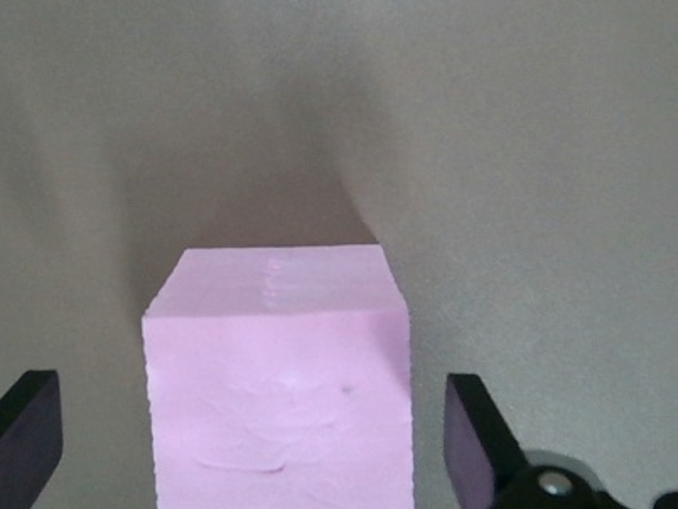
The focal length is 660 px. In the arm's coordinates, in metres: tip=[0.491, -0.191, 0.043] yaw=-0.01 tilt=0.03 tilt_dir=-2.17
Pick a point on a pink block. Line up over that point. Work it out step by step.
Pink block: pixel (279, 393)
Spot straight below the gripper: (252, 410)
Offset right in the picture ≈ 0.007 m
Offset up in the picture ≈ 0.010 m
Picture right, in the arm's axes = (cos(yaw), sin(yaw)) = (cos(-0.01), sin(-0.01)) = (1.000, -0.010)
Picture up, in the arm's axes = (-sin(yaw), cos(yaw)) = (0.010, 1.000)
Move = offset right × picture right + offset up × picture up = 0.007 × (1.000, -0.010) + 0.010 × (0.010, 1.000) = (0.007, 0.010) m
Target = tip + move = (0.491, -0.191) + (0.007, 0.010) = (0.498, -0.181) m
Length of the move = √(0.007² + 0.010²) = 0.012 m
Lined up before moving (within 0.02 m)? 0.012 < 0.02, so yes
